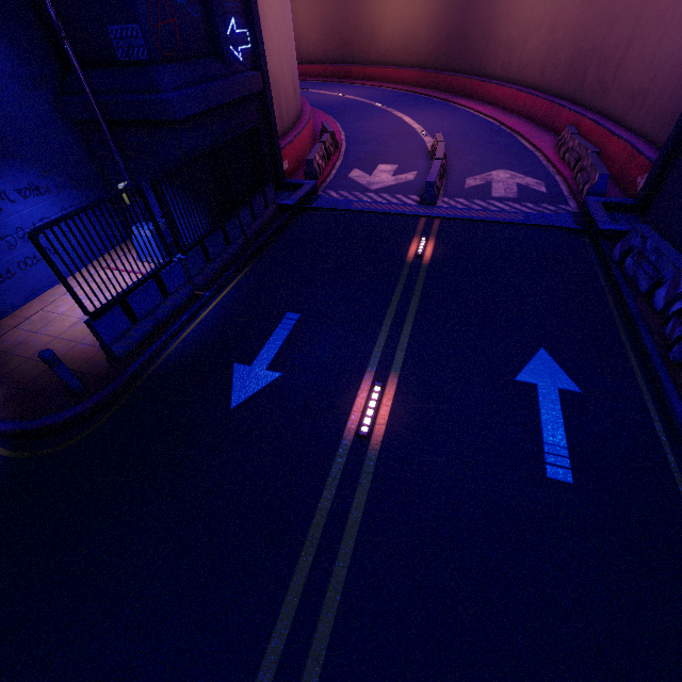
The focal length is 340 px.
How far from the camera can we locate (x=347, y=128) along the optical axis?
22.2m

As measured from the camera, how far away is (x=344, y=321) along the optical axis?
26.6ft

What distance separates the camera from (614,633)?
3.88 metres

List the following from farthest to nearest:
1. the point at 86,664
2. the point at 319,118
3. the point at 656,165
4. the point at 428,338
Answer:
the point at 319,118
the point at 656,165
the point at 428,338
the point at 86,664

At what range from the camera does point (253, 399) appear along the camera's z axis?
6.58 metres

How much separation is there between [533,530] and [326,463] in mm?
3064

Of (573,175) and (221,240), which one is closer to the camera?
(221,240)

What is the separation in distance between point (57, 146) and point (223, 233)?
15.6 ft

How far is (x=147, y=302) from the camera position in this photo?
769 cm

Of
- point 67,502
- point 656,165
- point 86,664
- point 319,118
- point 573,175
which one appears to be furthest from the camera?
point 319,118

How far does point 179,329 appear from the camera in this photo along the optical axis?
319 inches

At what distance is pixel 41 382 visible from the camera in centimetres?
695

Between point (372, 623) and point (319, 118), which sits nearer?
point (372, 623)

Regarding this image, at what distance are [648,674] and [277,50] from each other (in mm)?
20001

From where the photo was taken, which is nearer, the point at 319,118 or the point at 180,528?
the point at 180,528

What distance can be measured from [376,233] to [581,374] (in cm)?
718

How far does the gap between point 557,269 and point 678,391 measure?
4.32m

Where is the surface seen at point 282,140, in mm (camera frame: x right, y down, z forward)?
(-2605, -9011, 15297)

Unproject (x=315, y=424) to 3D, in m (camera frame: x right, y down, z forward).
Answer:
(-0.45, 1.49, 6.09)

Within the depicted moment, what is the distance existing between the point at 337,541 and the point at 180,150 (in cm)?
981

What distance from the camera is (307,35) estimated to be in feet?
131

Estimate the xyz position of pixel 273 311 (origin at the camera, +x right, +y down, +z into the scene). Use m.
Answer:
(-1.69, -0.73, 8.53)

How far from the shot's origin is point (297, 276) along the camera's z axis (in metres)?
9.65
